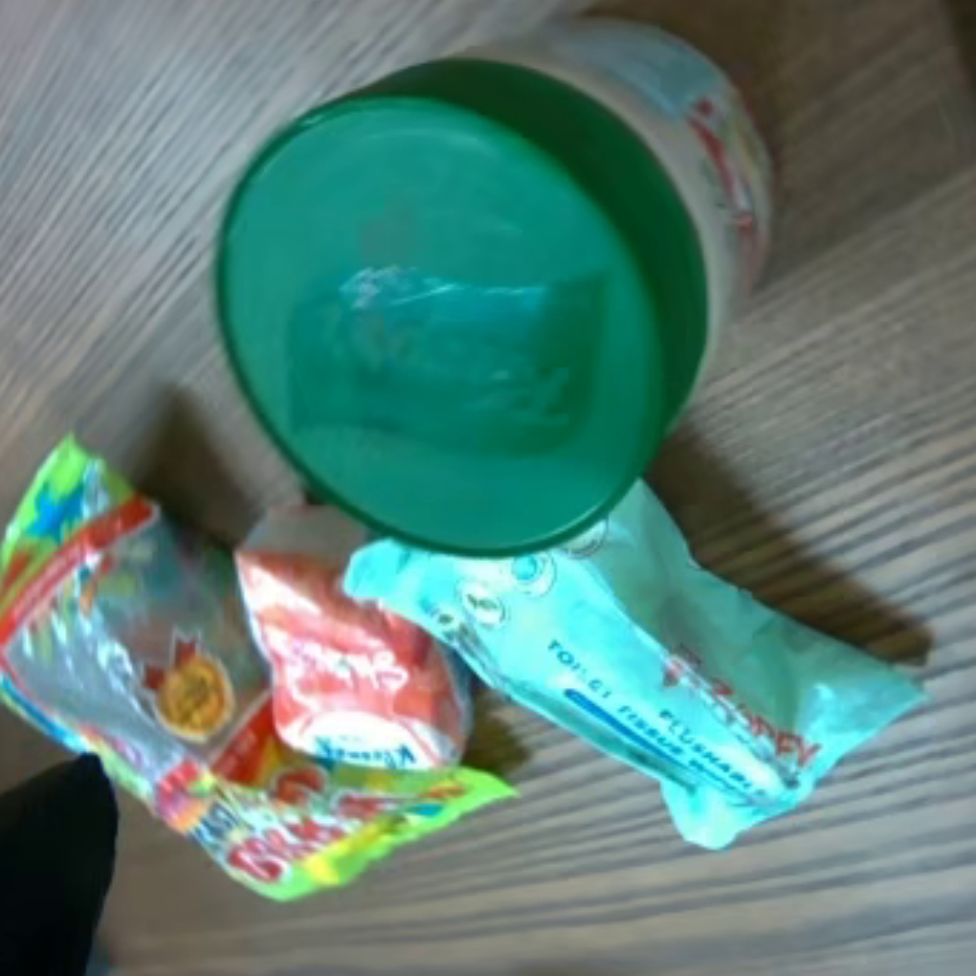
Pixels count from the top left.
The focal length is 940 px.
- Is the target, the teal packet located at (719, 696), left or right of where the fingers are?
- Right.
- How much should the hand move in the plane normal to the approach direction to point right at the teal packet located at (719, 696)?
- Right by 34 mm, then down by 57 mm.
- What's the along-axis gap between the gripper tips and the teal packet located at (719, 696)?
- 90 mm.
